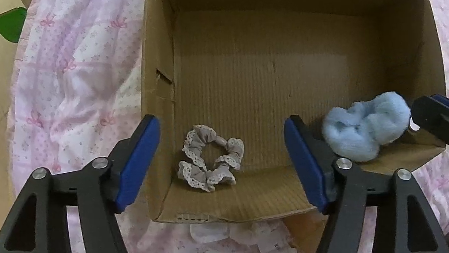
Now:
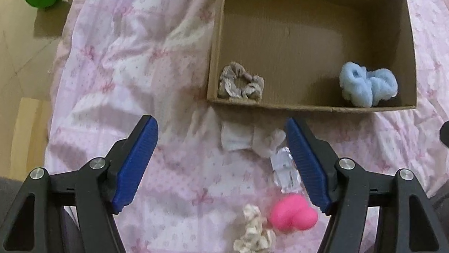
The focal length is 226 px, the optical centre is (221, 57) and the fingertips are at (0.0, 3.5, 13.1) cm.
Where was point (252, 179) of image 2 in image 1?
out of view
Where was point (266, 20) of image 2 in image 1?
[239, 55]
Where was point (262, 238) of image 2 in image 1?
out of view
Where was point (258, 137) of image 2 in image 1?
[236, 229]
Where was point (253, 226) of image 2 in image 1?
out of view
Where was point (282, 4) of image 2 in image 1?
[261, 28]
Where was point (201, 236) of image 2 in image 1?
out of view
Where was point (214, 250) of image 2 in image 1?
out of view
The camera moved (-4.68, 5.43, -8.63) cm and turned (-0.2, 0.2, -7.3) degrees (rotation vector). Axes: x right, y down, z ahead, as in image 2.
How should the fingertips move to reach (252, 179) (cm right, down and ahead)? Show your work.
Same point in image 1: out of view, so can't triangulate
Depth by eye: about 23.1 cm
Right of the camera: about 3.5 cm
Down from the camera: about 14.0 cm
From the fingertips = (right, down, depth) - fingertips = (3.5, 14.0, 23.1) - (0.0, 3.5, 13.1) = (3.5, 10.5, 10.0) cm
Between the fingers? no
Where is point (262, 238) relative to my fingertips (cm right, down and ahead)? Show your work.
Same point in image 1: out of view, so can't triangulate
Depth by eye: about 16.4 cm
Right of the camera: about 3.9 cm
Down from the camera: about 17.4 cm
From the fingertips = (right, down, depth) - fingertips = (3.9, 17.4, 16.4) - (0.0, 3.5, 13.1) = (3.9, 13.9, 3.3) cm
Between the fingers? no
